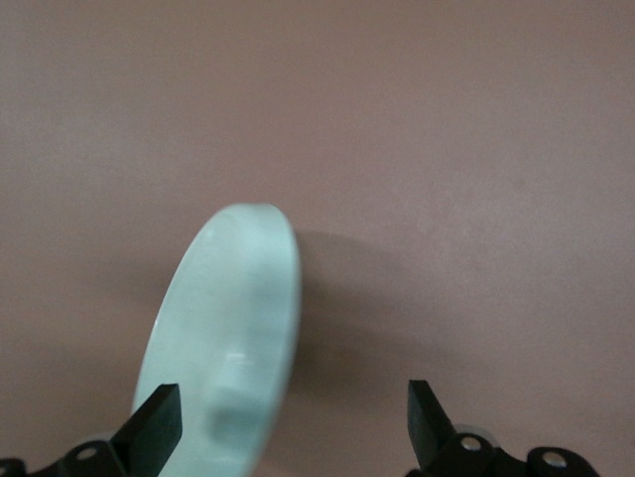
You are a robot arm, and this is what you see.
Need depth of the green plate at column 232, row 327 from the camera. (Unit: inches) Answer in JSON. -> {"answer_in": 7.0}
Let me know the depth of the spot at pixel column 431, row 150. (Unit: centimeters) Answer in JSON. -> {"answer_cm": 28.9}
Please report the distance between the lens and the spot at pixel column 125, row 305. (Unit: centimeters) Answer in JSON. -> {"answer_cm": 32.2}
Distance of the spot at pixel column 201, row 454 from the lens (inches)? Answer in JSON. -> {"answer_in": 6.7}
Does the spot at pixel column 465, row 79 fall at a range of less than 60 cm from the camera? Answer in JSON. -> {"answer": true}
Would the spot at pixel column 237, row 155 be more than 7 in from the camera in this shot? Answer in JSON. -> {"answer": true}
